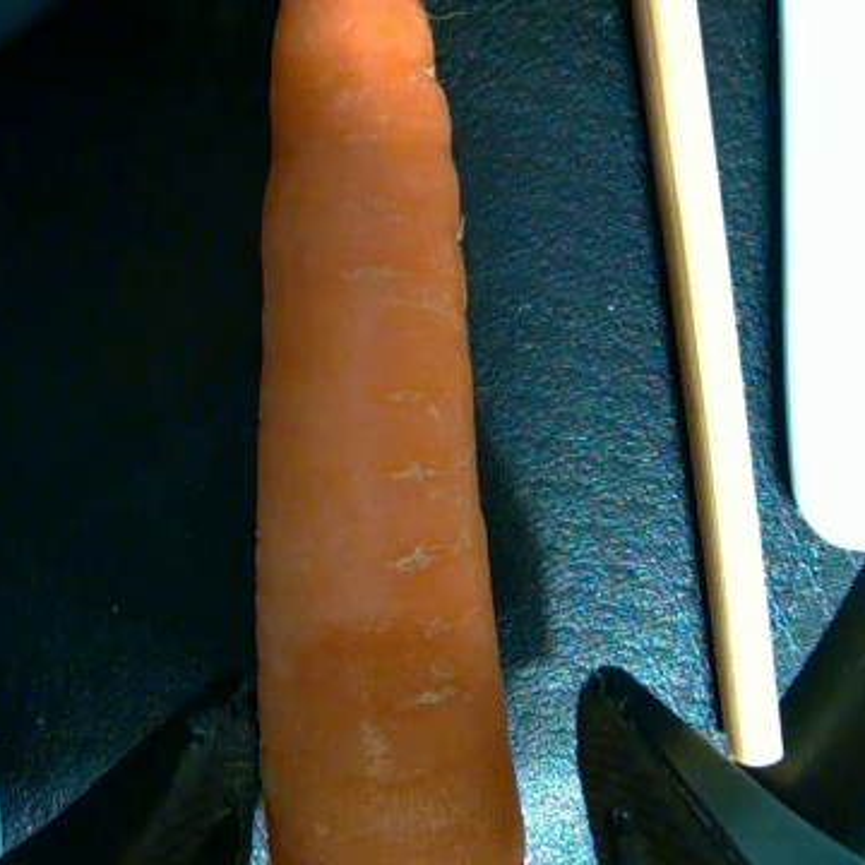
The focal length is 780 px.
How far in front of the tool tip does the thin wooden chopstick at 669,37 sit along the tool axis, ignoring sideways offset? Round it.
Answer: 4 cm
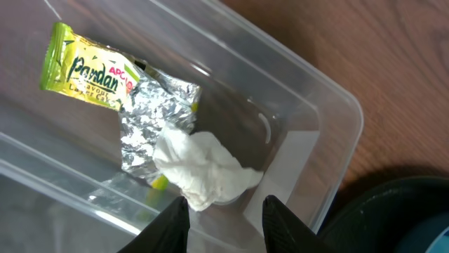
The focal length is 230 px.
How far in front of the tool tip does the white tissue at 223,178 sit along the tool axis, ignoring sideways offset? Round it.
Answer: 8 cm
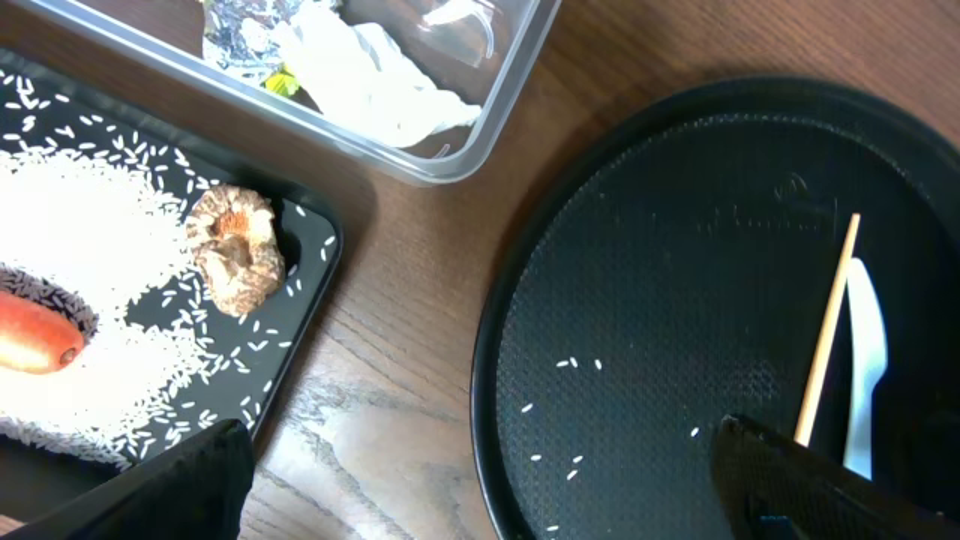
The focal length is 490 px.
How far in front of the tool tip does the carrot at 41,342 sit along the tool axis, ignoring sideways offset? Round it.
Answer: 12 cm
